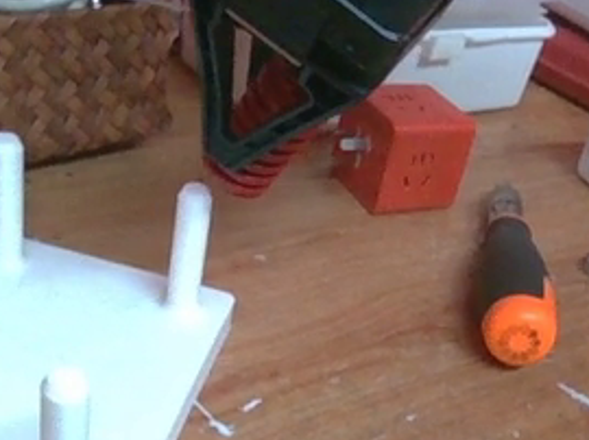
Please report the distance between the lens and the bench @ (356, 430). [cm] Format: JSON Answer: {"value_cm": 34.7}
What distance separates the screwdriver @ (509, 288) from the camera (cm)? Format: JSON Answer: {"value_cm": 39.2}
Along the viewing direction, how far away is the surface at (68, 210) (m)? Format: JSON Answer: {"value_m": 0.452}
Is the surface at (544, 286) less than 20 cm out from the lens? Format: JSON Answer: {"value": false}
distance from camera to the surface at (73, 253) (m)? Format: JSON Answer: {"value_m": 0.392}
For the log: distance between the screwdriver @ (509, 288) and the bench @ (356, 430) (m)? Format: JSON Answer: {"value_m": 0.103}
